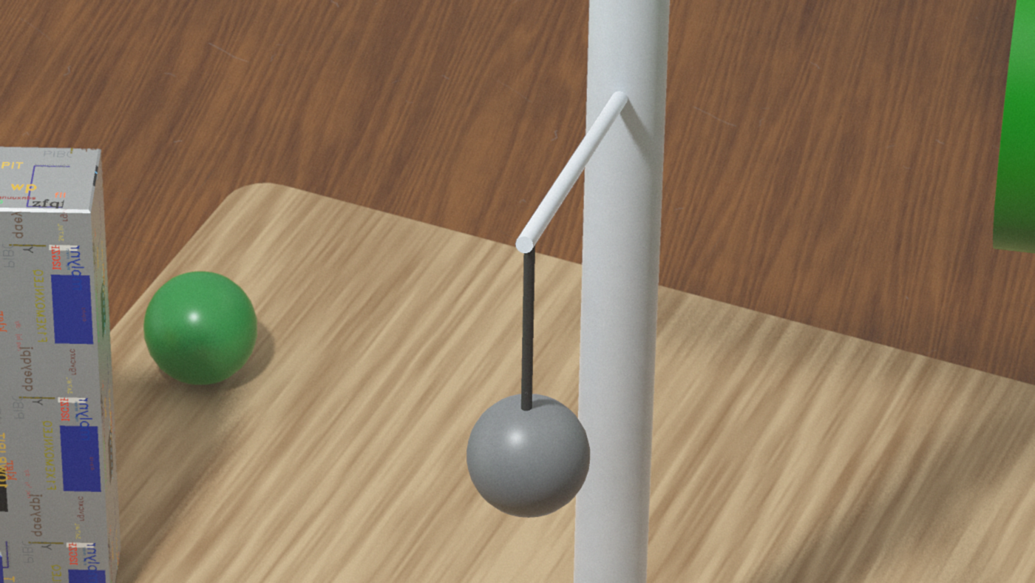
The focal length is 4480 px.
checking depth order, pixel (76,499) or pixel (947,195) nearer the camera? pixel (76,499)
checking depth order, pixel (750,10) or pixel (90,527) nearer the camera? pixel (90,527)
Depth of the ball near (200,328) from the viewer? around 173 cm
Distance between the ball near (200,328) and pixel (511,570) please around 16 cm
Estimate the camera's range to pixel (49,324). around 157 cm
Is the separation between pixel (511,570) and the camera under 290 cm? yes
